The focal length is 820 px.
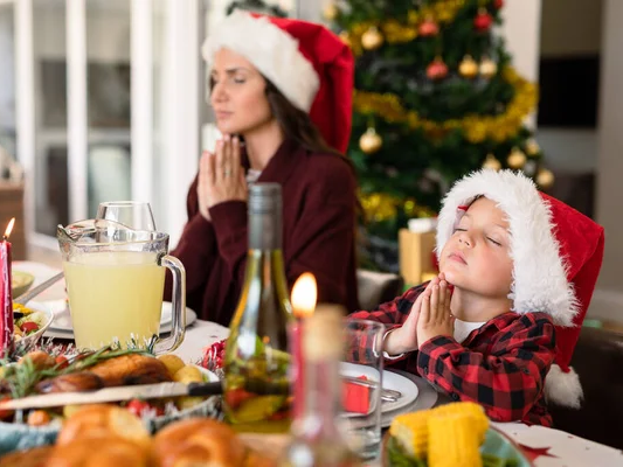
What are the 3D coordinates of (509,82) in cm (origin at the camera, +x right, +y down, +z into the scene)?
(90, -69, 372)

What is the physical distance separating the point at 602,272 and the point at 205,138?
2.60 metres

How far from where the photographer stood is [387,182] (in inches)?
140

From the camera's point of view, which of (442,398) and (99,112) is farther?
(99,112)

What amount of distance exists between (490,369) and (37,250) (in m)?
4.65

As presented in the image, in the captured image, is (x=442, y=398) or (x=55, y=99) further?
(x=55, y=99)

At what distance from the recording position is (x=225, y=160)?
2099 millimetres

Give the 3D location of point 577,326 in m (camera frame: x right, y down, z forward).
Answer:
(0.40, 0.14, 1.24)

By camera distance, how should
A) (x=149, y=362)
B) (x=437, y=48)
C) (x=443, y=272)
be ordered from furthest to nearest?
(x=437, y=48)
(x=443, y=272)
(x=149, y=362)

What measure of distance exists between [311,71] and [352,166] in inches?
11.3

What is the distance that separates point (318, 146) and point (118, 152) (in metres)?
2.55

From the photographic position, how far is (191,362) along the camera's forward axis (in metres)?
0.98

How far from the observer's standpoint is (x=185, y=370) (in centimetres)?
81

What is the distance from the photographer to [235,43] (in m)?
2.15

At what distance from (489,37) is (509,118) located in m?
0.39

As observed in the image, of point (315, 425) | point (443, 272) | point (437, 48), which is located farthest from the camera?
point (437, 48)

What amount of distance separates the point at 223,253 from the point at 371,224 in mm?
1740

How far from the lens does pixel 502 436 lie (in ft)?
2.47

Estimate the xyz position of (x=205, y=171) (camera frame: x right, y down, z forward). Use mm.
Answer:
(-273, -160, 2090)

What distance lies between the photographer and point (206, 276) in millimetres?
2073

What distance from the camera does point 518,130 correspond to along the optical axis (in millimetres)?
3691

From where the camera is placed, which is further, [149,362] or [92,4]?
[92,4]

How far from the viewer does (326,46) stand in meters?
2.25
